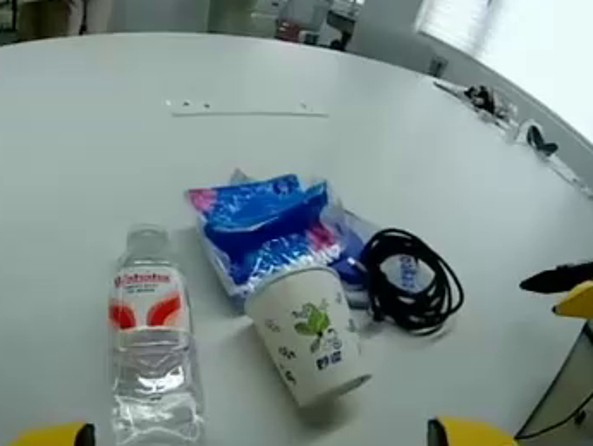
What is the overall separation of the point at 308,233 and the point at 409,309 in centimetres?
11.7

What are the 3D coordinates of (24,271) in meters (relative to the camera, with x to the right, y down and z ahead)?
(-0.223, 0.033, 0.237)

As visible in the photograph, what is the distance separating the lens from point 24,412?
0.520ft

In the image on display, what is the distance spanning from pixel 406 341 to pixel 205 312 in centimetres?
17.9

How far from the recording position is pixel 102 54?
0.68 metres

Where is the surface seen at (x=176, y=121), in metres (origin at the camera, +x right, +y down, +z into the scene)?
(-0.170, -0.151, 0.492)

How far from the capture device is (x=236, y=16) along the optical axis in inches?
118.00

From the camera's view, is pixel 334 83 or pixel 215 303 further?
pixel 334 83

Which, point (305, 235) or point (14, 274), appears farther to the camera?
point (305, 235)

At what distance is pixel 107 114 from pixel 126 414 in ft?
1.46

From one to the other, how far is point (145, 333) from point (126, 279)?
4.1cm

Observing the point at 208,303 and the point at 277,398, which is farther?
the point at 208,303

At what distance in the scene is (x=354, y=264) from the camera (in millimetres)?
335

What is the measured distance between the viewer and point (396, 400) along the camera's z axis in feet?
0.84

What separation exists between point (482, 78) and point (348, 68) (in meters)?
1.77

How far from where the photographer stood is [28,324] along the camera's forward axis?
205 mm

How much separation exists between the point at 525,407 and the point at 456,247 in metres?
0.23

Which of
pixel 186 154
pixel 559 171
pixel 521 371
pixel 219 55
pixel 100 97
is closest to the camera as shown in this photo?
pixel 521 371

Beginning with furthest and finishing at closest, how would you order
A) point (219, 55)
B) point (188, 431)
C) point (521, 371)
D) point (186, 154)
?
1. point (219, 55)
2. point (186, 154)
3. point (521, 371)
4. point (188, 431)

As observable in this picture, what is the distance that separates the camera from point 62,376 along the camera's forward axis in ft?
0.62

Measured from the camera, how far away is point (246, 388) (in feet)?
0.75

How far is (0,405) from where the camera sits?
15.4cm

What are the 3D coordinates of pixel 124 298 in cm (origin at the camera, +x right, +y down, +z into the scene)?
(-10.1, 4.3, 19.4)
